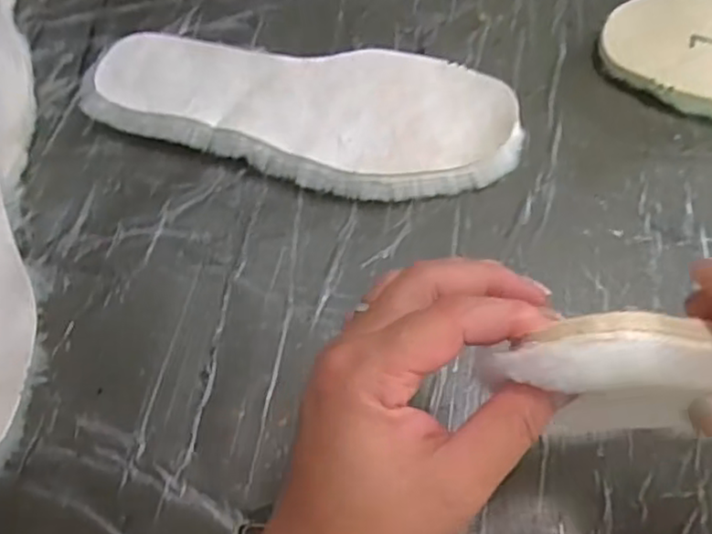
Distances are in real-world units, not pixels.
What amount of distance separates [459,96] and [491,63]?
5.1cm

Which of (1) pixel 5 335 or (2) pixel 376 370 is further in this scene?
(1) pixel 5 335

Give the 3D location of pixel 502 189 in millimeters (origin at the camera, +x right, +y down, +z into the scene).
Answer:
(95, -50, 424)

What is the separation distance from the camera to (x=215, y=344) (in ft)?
1.309

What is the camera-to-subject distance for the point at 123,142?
459 mm

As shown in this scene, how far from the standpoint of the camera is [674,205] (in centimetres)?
40.5

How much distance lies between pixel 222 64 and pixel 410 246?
18.1 cm

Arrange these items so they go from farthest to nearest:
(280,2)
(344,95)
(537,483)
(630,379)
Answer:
1. (280,2)
2. (344,95)
3. (537,483)
4. (630,379)

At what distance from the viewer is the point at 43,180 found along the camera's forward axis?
447mm

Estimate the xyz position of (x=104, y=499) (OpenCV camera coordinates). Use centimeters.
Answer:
(-13.5, 12.5, 36.4)

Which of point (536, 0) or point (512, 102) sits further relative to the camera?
point (536, 0)

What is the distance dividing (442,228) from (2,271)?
0.876ft

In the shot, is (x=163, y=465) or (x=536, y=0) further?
(x=536, y=0)

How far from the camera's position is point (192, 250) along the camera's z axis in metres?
0.424

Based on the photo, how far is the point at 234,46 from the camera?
0.470m

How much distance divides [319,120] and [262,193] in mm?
61

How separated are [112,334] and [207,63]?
19.1cm

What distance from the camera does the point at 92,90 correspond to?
456 millimetres

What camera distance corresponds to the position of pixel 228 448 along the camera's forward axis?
37.4 cm

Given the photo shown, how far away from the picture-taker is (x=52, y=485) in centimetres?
37.2

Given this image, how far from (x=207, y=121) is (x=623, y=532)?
0.348 metres

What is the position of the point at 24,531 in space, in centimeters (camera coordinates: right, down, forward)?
(-17.6, 14.1, 36.2)

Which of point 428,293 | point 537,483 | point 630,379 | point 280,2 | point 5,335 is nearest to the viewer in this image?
point 630,379
